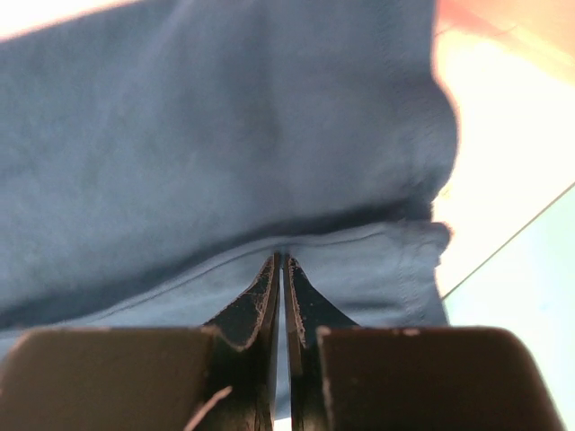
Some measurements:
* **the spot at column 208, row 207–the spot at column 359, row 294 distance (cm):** 8.7
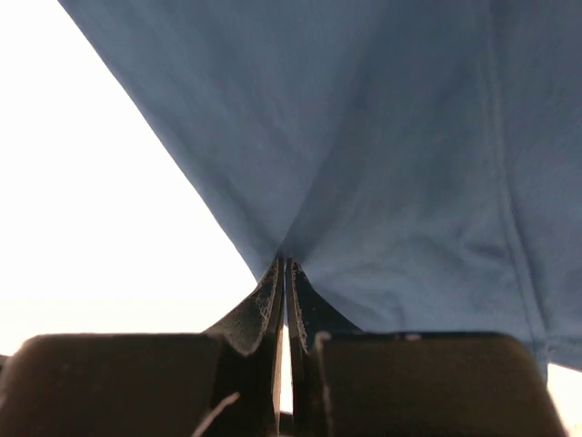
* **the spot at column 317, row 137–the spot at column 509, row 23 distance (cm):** 6.6
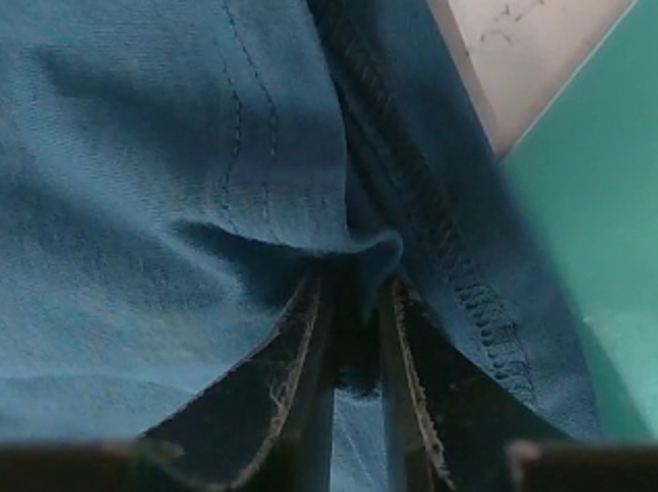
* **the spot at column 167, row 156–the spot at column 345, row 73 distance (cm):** 3.5
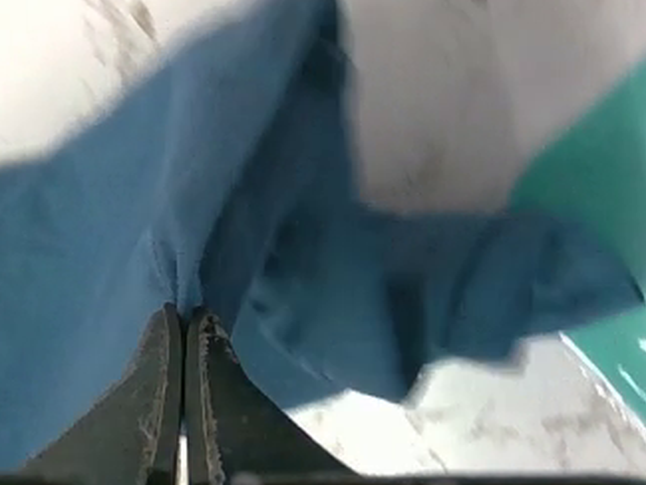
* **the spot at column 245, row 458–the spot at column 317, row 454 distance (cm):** 0.8
